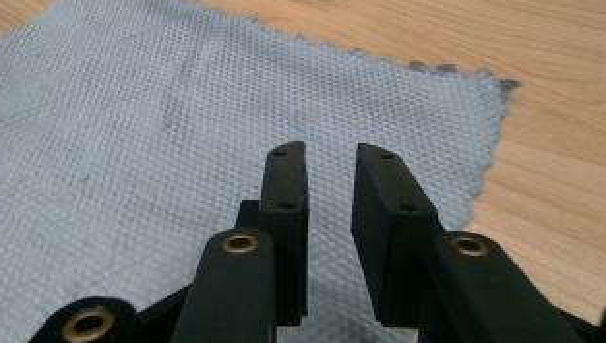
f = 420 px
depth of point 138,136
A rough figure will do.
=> About 7 inches
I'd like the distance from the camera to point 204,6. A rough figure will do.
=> About 9 inches
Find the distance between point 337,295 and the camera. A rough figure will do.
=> About 5 inches
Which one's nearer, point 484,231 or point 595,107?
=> Point 484,231
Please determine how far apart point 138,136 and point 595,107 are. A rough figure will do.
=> About 7 inches
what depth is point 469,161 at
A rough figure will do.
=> About 6 inches
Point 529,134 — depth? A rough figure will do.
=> About 6 inches
